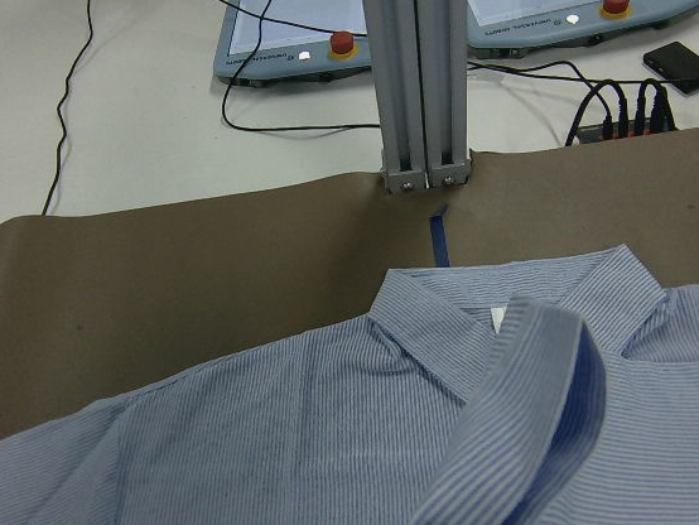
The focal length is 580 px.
lens-to-spot at pixel (197,42) distance:
849 mm
the spot at pixel (274,88) observed depth:
756 mm
range delta the spot at pixel (437,386) minus the cuff located at (522,425):
195 mm
larger camera distance the spot at pixel (652,54) or the spot at pixel (511,207):
the spot at pixel (652,54)
straight-line distance the spot at pixel (437,386) to the cuff located at (522,425):
198 mm
the spot at pixel (229,332) depth value:
422 mm
